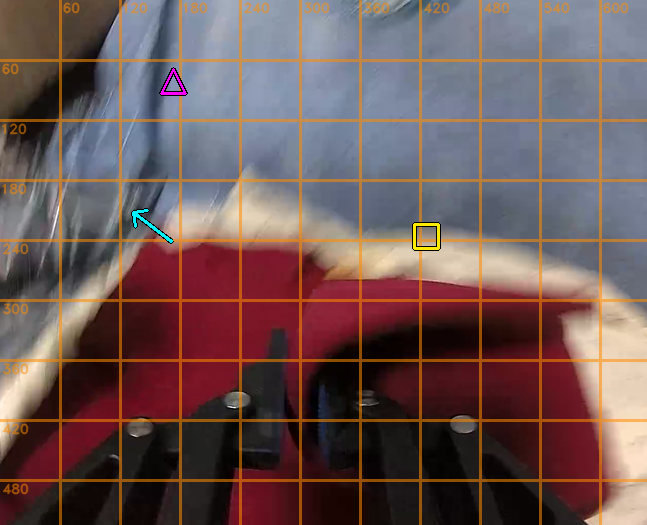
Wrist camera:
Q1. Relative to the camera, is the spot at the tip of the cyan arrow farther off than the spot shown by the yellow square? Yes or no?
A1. yes

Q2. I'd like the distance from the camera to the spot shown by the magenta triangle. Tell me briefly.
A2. 14.8 inches.

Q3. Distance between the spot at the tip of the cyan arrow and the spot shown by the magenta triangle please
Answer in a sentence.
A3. The distance is about 8.2 inches.

